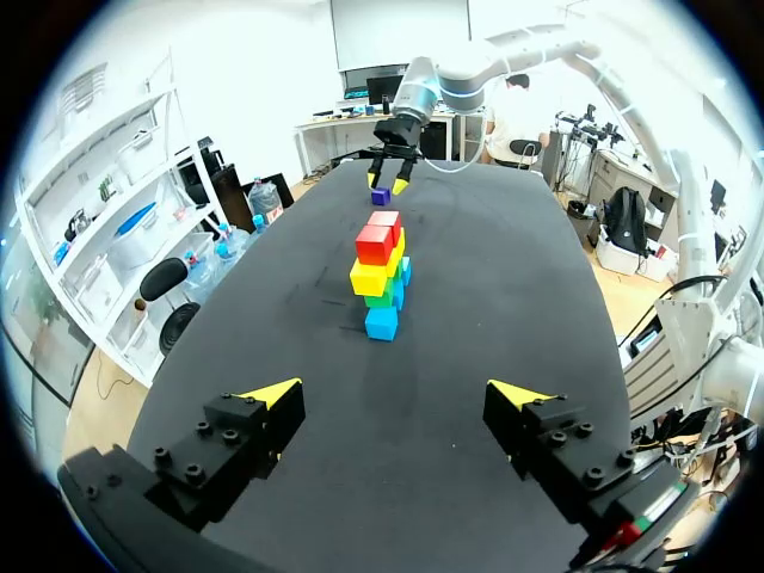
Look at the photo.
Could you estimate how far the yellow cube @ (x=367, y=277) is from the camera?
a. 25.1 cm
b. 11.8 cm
a
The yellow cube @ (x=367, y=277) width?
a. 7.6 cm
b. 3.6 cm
b
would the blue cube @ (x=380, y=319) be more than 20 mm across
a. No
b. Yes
b
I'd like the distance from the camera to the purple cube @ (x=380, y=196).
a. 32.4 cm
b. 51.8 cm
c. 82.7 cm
b
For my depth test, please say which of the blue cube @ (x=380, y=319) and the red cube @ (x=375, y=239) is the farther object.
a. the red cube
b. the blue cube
b
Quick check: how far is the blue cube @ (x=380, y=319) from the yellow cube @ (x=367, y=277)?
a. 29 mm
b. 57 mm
b
